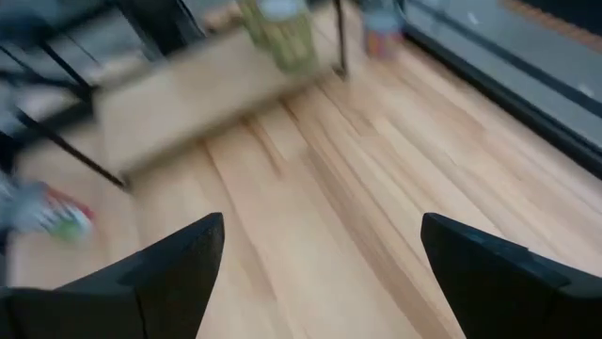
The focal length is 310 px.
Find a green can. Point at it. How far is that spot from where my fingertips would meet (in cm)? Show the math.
Where the fingertips would meet: at (328, 224), depth: about 10.9 cm
Green can: at (285, 13), depth: about 39.9 cm
Ahead = object depth - fingertip depth = 39.9 - 10.9 = 29.0 cm
Right of the fingertips: about -2.7 cm
Down from the fingertips: about -22.6 cm
Straight-line distance = sqrt(ahead^2 + right^2 + down^2) = sqrt(29.0^2 + (-2.7)^2 + (-22.6)^2) = 36.9 cm
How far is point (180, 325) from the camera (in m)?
0.075
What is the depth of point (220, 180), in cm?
45.6
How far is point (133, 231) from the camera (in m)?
0.439
